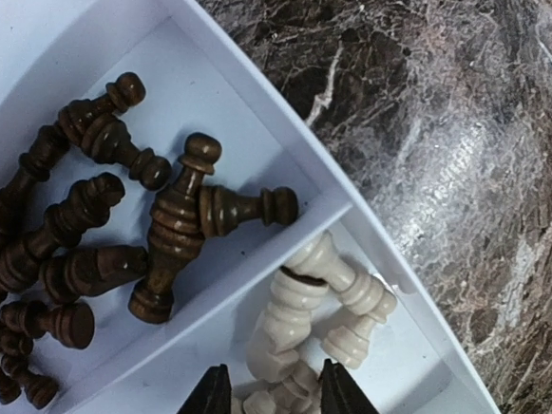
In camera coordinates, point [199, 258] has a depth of 10.0 centimeters.
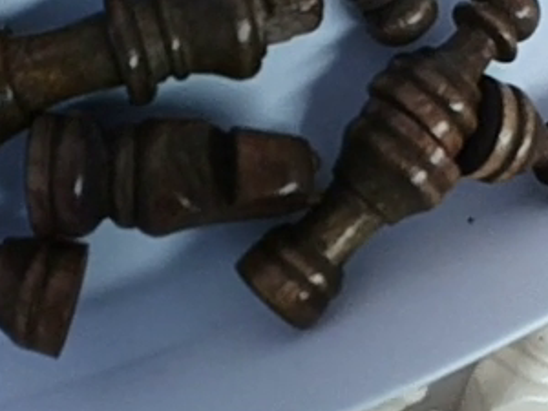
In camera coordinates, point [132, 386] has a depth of 8.9 centimeters.
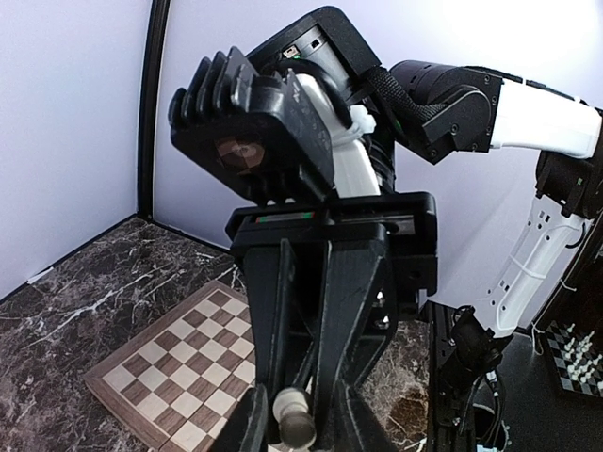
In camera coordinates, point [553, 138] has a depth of 21.7 centimeters.
